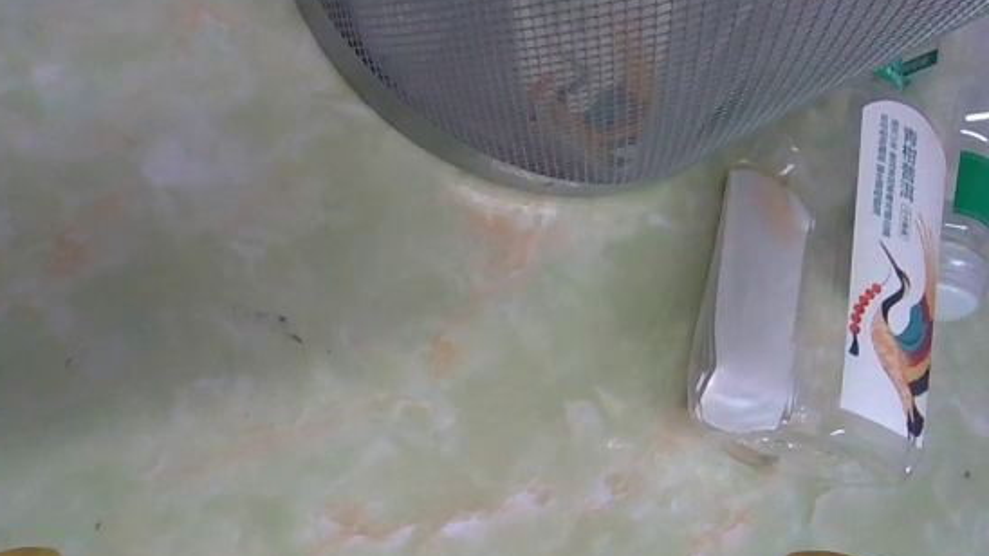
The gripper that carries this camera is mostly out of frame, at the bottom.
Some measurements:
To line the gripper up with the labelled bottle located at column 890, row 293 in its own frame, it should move 0.148 m to the right and 0.028 m down.
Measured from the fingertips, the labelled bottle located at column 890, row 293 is 0.201 m away.
